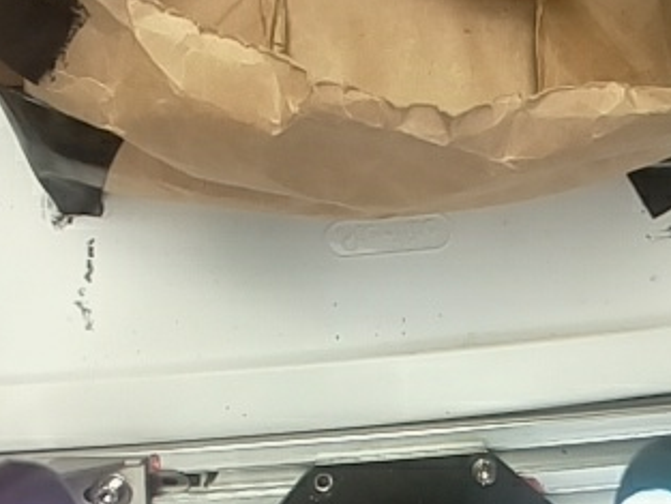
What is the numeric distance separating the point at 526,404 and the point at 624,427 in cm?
3.9

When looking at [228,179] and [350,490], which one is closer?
[228,179]

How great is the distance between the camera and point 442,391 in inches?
10.90

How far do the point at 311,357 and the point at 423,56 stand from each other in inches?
5.08

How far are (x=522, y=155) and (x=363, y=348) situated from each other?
0.14m

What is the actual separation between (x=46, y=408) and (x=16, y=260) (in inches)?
2.40

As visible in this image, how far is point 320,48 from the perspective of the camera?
0.29 meters

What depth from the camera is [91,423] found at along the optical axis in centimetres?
27.8

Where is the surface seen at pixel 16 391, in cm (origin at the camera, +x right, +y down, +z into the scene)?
(-12.8, 5.6, 27.8)

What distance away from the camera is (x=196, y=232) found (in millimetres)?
282

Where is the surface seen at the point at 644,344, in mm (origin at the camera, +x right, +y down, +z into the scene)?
(122, 36, 277)

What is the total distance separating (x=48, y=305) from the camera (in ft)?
0.92

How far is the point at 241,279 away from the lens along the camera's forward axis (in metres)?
0.28

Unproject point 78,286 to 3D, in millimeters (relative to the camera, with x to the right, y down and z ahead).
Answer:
(-103, 14, 282)

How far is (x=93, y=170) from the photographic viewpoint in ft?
0.79

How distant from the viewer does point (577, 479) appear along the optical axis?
0.888 ft

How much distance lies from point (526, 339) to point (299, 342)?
0.09 metres

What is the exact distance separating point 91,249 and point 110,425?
7.1 centimetres

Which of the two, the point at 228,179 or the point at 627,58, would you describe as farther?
the point at 627,58

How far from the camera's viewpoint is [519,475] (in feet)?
0.89

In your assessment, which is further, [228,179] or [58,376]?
[58,376]
